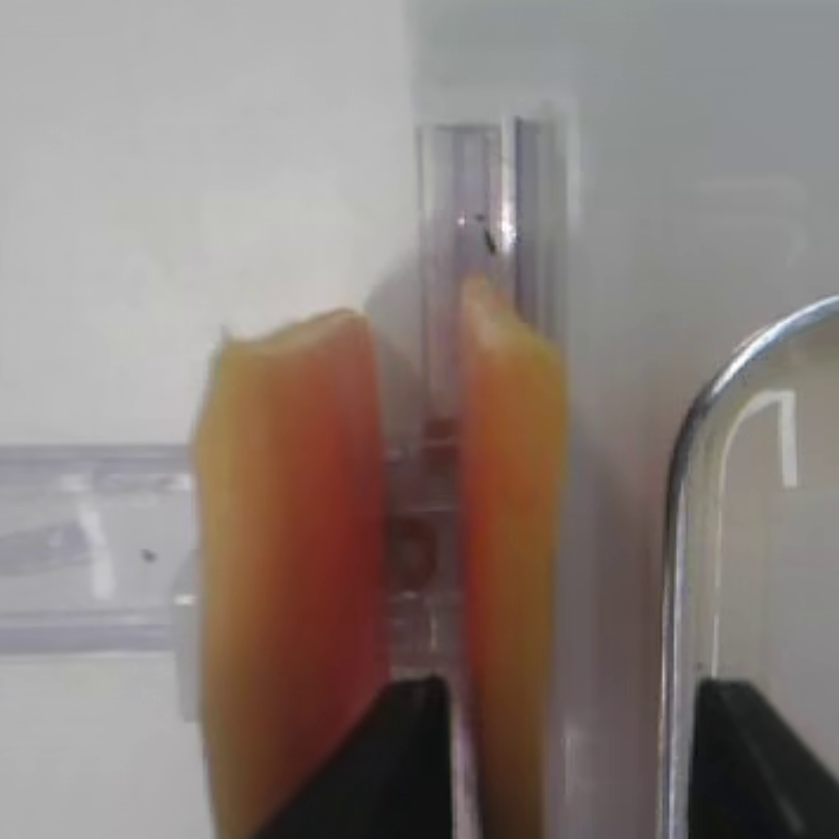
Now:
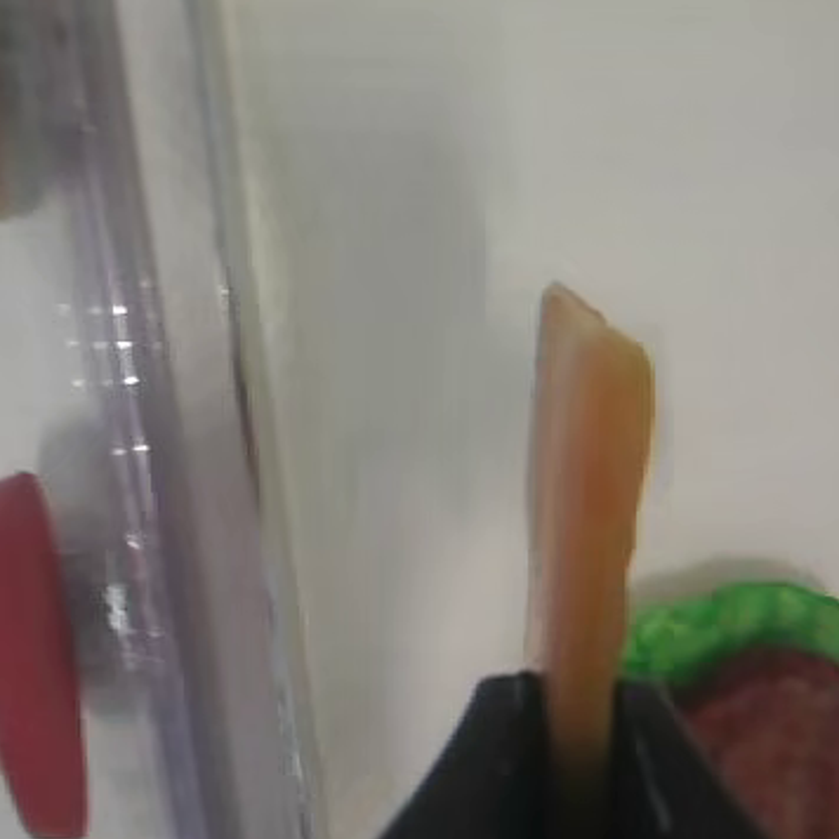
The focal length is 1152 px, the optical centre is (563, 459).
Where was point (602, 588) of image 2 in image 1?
moved
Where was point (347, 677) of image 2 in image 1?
out of view
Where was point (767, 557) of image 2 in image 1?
out of view
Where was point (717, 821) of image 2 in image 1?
on the gripper
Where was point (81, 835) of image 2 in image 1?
out of view
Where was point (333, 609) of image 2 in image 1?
out of view
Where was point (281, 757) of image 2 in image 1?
out of view
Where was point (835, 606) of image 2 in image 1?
out of view
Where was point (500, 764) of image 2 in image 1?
on the gripper
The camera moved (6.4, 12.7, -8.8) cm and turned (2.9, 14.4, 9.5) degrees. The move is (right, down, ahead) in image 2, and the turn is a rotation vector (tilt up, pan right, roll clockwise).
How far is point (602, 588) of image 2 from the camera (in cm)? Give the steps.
Match in image 1: it moved, so can't triangulate
Estimated depth ≈ 9.3 cm
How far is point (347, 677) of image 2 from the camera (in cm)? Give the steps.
Match in image 1: out of view, so can't triangulate
Estimated depth ≈ 32.2 cm
